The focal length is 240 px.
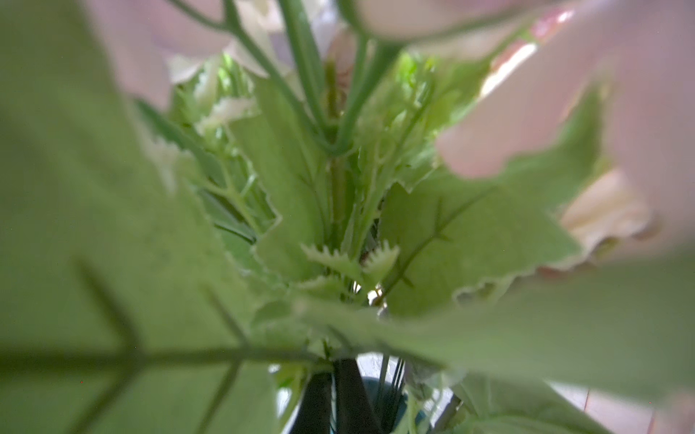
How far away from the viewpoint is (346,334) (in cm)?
7.7

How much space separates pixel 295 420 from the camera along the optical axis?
5.7cm

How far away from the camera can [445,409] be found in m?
0.119

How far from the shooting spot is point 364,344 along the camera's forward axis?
78 millimetres

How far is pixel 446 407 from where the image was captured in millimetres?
119

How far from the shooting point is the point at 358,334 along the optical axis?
0.075 m

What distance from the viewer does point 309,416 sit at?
0.058 meters
